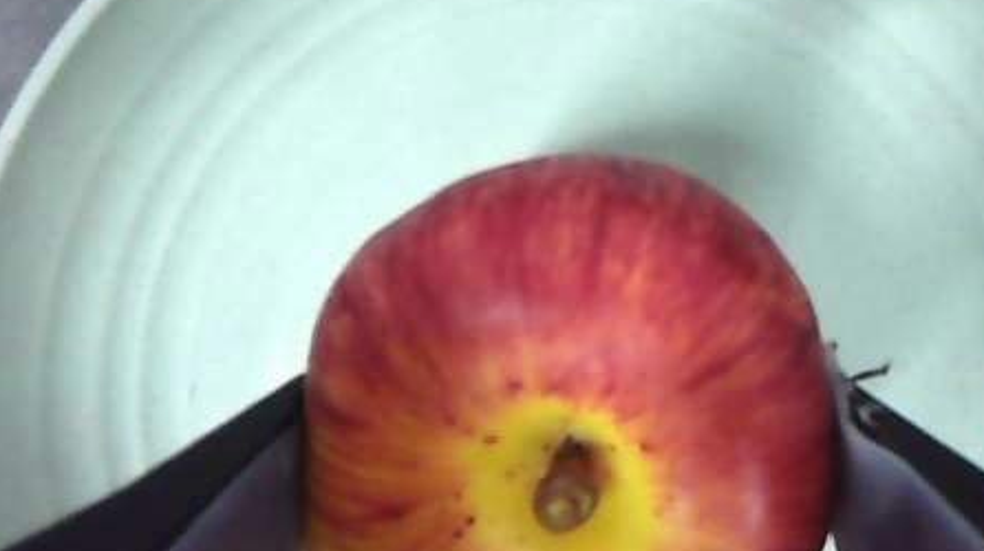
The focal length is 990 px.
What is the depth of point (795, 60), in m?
0.172
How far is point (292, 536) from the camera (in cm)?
11.3
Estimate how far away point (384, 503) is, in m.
0.107
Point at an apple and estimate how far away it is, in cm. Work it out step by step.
Position in the image: (570, 395)
Endpoints: (307, 430), (832, 430)
Span in pixels = 832 − 307 = 525 px
Actual span ≈ 6.0 cm
Distance from the camera = focal length × actual span ÷ span in pixels = 990 × 6.0 ÷ 525 = 11.3 cm
